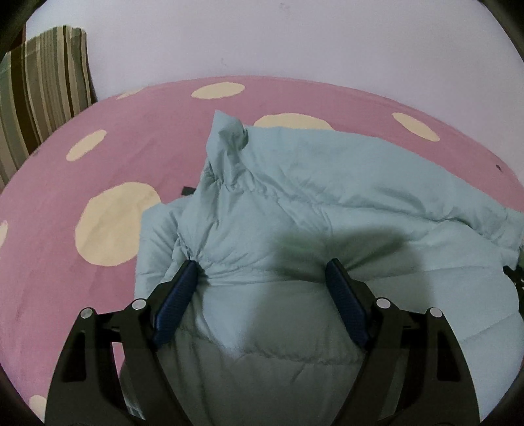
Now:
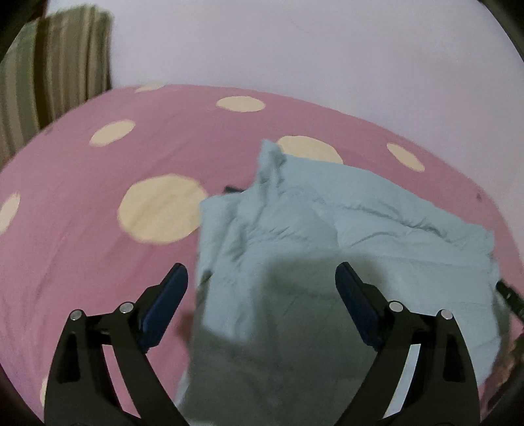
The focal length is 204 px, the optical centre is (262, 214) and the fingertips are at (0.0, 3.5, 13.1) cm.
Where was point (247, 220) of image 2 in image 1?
[190, 235]
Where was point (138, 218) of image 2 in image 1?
[91, 237]
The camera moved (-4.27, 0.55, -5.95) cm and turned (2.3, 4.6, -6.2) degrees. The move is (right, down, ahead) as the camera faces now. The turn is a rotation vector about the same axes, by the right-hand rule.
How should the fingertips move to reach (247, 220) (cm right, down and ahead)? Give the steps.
Same point in image 1: (190, 235)
Lens distortion: small
Without the rotation = (190, 235) rotated by (-2.3, -4.6, 6.2) degrees = (168, 235)
Shift in x = 168 - 247 = -79 px
Pixels from centre = 168 - 262 = -94 px
Depth = (focal length * move right - pixels from centre * move ahead) / shift = (204 * (-4.27) - (-94) * (-5.95)) / (-79) = (-871.08 - 559.3) / (-79) = -1430.38 / (-79) = 18.1 cm
Right of the camera = (x - centre x) * depth / focal length = (247 - 262) * 18.1 / 204 = -1.3 cm
Down from the camera = (y - centre y) * depth / focal length = (220 - 214) * 18.1 / 204 = 0.5 cm
From the fingertips = (right, down, depth) - fingertips = (-1.3, 0.5, 18.1) - (0.0, 3.5, 13.1) = (-1.3, -3.0, 5.0) cm
Between the fingers? no
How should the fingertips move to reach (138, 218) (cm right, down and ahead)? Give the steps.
Same point in image 1: (91, 237)
Lens distortion: too large to triangulate
Estimated depth ≈ 18.8 cm
Right of the camera ≈ -13.4 cm
Down from the camera ≈ 0.5 cm
From the fingertips = (right, down, depth) - fingertips = (-13.4, 0.5, 18.8) - (0.0, 3.5, 13.1) = (-13.4, -3.0, 5.7) cm
Between the fingers? no
